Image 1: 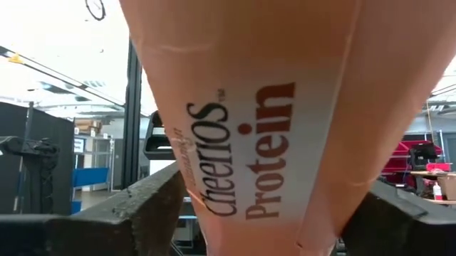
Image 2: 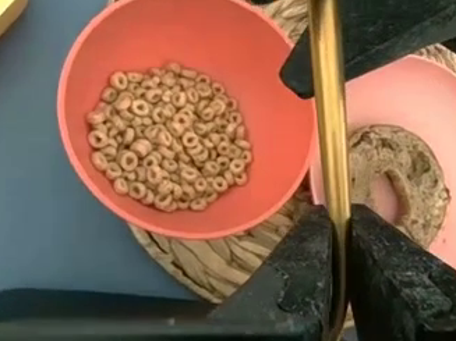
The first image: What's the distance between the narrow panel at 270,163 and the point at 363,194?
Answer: 32mm
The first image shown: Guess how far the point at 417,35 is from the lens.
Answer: 43mm
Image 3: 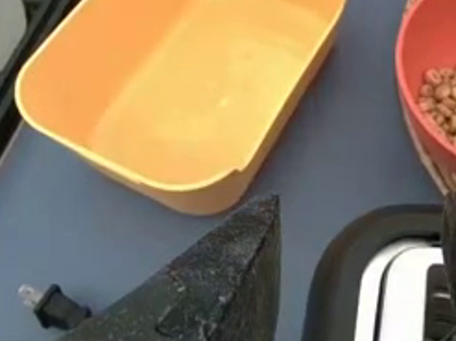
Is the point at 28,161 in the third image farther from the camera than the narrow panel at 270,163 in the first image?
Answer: yes
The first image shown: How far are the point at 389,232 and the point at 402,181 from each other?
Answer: 4103mm
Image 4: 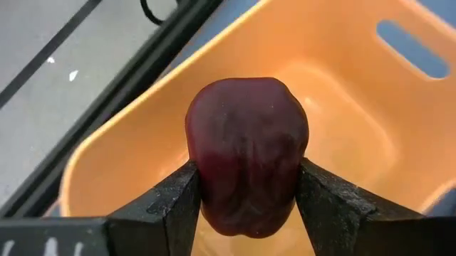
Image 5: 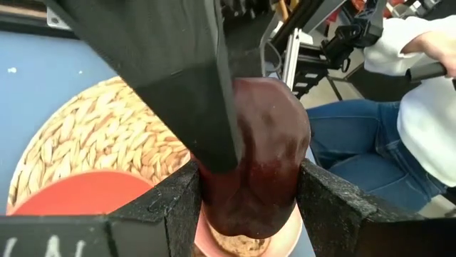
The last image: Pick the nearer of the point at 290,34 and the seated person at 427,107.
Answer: the point at 290,34
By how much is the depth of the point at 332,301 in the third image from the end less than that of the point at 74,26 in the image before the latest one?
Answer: 1079mm
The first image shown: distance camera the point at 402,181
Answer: 3286mm
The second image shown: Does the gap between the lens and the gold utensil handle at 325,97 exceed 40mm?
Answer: yes
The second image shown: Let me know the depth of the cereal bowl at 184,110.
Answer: 305mm
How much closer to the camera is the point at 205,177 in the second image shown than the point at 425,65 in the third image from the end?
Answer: 55mm
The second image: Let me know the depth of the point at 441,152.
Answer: 381mm
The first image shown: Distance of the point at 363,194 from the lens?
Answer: 68mm
